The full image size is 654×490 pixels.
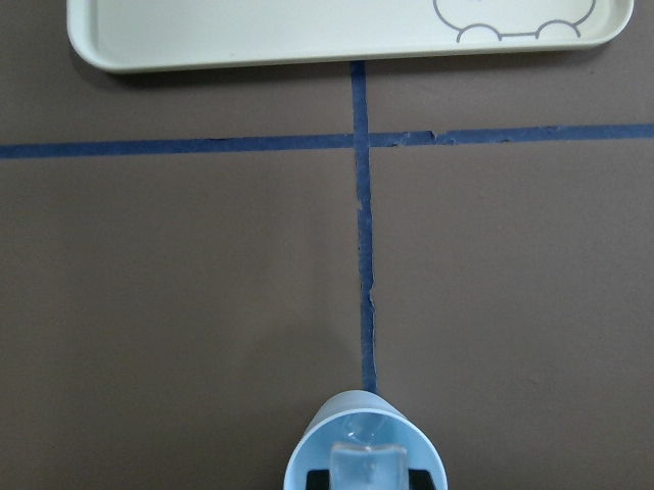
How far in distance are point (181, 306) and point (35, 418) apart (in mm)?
119

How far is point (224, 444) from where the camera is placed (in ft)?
1.006

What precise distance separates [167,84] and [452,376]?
0.903ft

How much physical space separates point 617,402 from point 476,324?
104mm

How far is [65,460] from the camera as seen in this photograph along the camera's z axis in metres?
0.306

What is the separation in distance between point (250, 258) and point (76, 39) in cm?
19.0

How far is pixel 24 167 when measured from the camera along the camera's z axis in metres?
0.321

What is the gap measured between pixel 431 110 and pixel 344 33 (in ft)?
0.263

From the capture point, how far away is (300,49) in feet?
1.063

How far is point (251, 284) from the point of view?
31.5cm

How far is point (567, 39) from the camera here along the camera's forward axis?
1.061 feet

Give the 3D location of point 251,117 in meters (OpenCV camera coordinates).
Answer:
(-0.052, -0.086, 0.323)

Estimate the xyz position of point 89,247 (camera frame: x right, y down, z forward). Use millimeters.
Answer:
(-160, 3, 317)

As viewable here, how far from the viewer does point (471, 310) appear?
312 mm

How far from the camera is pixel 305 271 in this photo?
1.033 ft

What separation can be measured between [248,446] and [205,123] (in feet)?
0.713

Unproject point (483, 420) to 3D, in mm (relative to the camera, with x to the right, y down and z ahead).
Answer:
(101, 115, 307)

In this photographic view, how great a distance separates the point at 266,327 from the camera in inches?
12.30
